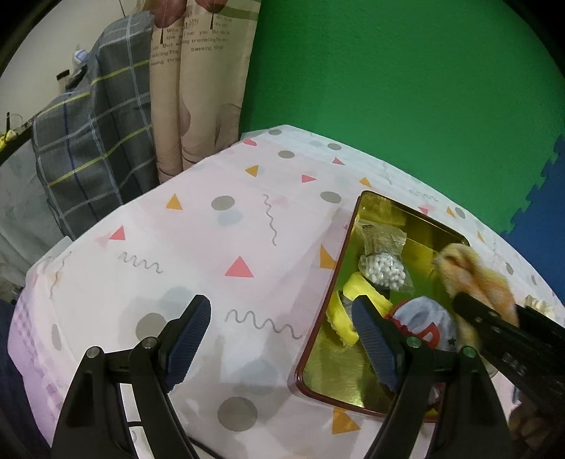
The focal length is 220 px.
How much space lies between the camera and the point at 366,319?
3.64 inches

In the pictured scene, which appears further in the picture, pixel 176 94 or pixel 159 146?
pixel 159 146

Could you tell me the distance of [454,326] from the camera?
0.450 feet

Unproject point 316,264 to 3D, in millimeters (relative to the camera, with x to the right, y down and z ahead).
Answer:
(38, 26, 227)

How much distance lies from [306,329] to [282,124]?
515 mm

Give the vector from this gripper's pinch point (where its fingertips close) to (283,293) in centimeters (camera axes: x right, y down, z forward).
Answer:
(0.3, 1.6, 7.0)

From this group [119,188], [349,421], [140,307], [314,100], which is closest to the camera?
[349,421]

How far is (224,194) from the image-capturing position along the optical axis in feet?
0.951

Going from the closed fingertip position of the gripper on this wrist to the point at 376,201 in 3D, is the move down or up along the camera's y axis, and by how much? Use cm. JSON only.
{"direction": "up", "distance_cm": 8.3}

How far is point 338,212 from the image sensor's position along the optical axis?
28.5 centimetres

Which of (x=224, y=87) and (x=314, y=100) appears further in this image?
(x=314, y=100)

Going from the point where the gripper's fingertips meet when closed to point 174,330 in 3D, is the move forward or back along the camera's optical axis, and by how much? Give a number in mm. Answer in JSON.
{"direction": "back", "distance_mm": 52}

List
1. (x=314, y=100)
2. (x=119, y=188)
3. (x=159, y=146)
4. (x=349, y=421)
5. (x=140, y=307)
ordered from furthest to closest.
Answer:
(x=119, y=188)
(x=314, y=100)
(x=159, y=146)
(x=140, y=307)
(x=349, y=421)

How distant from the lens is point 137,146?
51.6cm

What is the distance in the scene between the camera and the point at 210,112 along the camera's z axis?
370 mm

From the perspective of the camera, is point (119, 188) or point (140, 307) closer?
point (140, 307)

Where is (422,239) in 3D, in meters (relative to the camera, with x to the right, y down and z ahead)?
(0.197, 0.000, 0.256)

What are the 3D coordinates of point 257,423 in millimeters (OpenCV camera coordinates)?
(-18, 142, 123)

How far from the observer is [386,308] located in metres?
0.164

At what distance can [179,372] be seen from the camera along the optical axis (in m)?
0.068

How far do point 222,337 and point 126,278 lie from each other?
0.125 m

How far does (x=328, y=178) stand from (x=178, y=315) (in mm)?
292

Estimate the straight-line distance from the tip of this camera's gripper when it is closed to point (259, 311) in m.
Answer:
0.066

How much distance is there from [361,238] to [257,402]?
0.700 feet

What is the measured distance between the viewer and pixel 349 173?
0.364 meters

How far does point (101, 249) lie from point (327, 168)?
14.73 inches

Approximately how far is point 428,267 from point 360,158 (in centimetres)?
27.4
